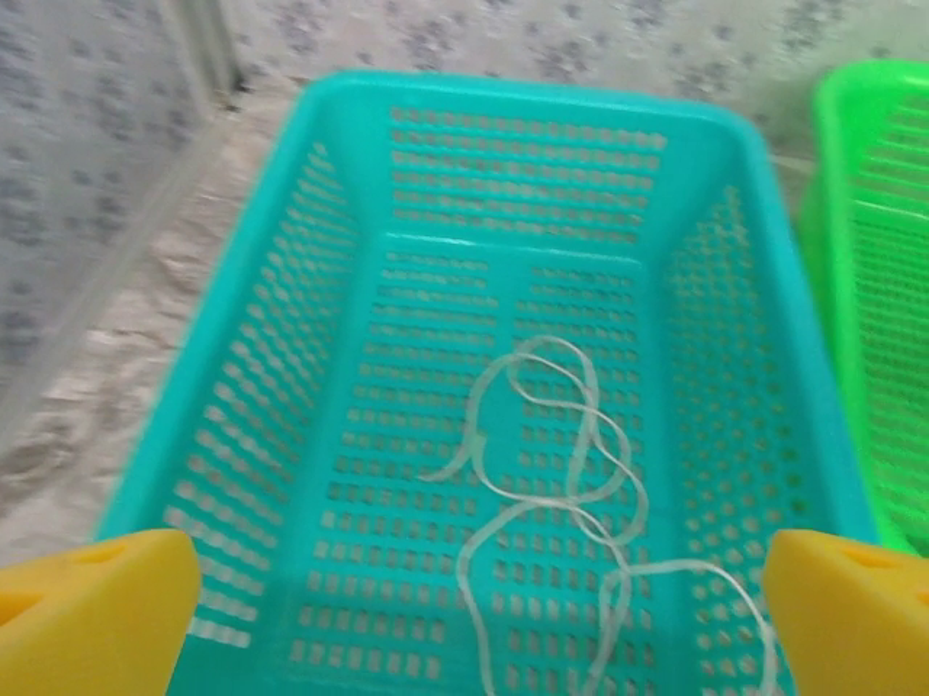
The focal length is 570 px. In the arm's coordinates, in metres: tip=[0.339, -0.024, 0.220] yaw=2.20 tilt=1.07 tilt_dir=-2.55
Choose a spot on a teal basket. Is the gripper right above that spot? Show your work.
Teal basket: at (437, 221)
Where the gripper would land: (455, 681)
Offset right in the image ~ -0.018 m
Offset up in the image ~ 0.271 m
Image right, in the arm's axes = (cos(yaw), sin(yaw)) = (cos(2.20), sin(2.20)) = (-0.589, 0.808)
Image up, in the arm's axes = (-sin(yaw), cos(yaw)) = (-0.808, -0.589)
Move = offset right * image right + offset up * image up = -0.018 * (-0.589, 0.808) + 0.271 * (-0.808, -0.589) = (-0.208, -0.174) m
Goal = tip + move = (0.339, -0.024) + (-0.208, -0.174) = (0.131, -0.198) m
Length of the move = sqrt((-0.208)**2 + (-0.174)**2) = 0.271 m
Lined up (within 0.02 m)? 0.271 >= 0.02, so no
